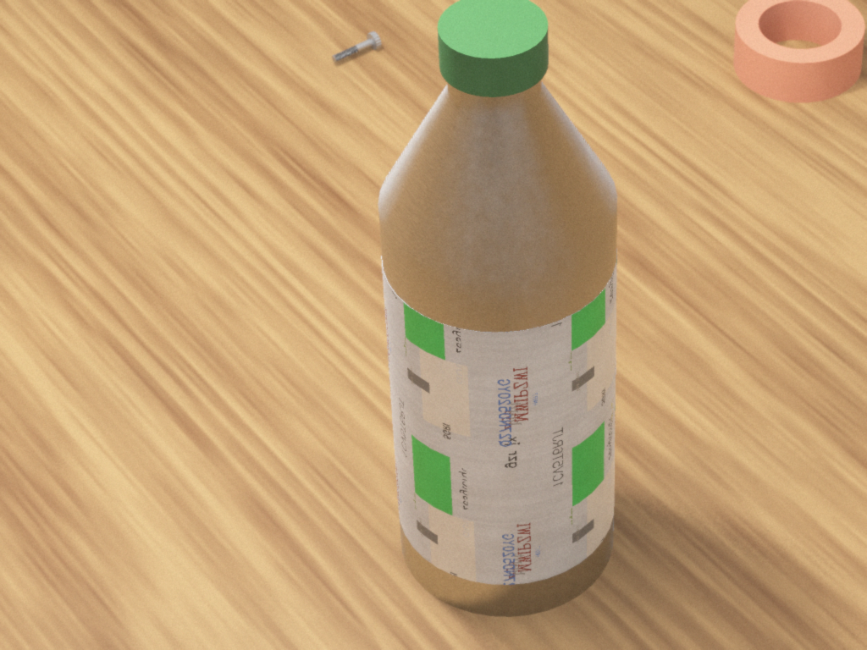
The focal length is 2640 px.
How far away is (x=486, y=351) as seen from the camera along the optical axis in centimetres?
74.8

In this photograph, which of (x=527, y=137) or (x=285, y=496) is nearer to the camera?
(x=527, y=137)

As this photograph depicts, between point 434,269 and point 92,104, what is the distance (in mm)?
330

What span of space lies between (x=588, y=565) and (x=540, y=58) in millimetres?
186

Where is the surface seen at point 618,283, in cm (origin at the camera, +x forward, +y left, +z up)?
(93.8, -6.6, 1.5)

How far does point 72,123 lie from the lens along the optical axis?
101.9 cm

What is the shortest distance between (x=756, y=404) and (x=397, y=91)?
218mm

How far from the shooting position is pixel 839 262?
0.94 metres

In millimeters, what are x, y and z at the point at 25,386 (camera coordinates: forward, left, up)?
(910, 141, -21)

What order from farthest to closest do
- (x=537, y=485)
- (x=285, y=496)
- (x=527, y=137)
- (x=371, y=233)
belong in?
(x=371, y=233) > (x=285, y=496) > (x=537, y=485) > (x=527, y=137)

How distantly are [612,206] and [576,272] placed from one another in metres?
0.02

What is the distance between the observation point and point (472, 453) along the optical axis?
777mm

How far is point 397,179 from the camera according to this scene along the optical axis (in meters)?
0.75

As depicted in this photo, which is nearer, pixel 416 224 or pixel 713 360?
pixel 416 224

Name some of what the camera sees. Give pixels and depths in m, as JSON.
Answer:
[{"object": "bolt", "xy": [370, 41], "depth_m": 1.044}]

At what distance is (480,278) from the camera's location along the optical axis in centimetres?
73.0

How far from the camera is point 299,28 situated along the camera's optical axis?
41.74 inches

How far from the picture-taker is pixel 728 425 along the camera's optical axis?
34.76 inches
